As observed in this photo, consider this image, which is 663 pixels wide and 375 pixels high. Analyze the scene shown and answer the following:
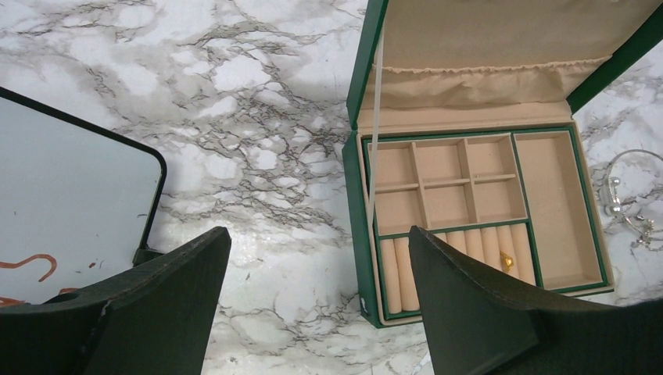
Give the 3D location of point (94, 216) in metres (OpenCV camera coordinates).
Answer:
(-0.186, 0.019, 0.259)

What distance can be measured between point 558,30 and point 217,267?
0.925 feet

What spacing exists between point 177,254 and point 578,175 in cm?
36.5

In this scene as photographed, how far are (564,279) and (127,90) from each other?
1.545 ft

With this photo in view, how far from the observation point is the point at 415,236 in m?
0.138

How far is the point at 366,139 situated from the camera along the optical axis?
0.997 feet

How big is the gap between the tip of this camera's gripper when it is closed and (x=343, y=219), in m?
0.198

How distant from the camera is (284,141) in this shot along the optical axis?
1.157 feet

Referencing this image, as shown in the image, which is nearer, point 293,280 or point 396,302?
point 396,302

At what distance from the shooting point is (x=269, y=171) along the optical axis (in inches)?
13.58

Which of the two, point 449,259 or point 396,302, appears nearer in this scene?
point 449,259

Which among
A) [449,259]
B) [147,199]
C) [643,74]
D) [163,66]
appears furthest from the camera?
[643,74]

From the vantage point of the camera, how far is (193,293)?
109 millimetres

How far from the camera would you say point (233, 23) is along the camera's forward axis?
369mm

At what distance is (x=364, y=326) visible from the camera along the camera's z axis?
0.331 m

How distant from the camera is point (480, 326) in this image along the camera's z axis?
79 millimetres

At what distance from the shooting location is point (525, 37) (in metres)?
0.249

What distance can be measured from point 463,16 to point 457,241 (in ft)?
0.592

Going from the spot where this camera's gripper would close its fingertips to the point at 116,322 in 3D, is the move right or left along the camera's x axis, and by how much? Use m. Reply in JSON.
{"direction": "left", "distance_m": 0.038}

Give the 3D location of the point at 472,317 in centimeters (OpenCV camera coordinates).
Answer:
(3.4, 3.1, 8.3)

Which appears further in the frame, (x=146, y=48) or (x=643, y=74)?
(x=643, y=74)

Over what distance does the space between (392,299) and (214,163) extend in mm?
214

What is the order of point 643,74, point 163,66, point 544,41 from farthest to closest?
point 643,74 → point 163,66 → point 544,41

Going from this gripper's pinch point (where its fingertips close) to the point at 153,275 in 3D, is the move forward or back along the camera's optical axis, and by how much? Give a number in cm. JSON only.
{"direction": "back", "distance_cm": 6.0}

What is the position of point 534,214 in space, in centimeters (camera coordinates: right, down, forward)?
(19.7, 2.3, 33.1)

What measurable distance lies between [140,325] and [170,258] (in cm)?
2.6

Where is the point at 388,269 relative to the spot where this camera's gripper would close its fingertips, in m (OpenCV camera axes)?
(0.053, 0.048, 0.138)
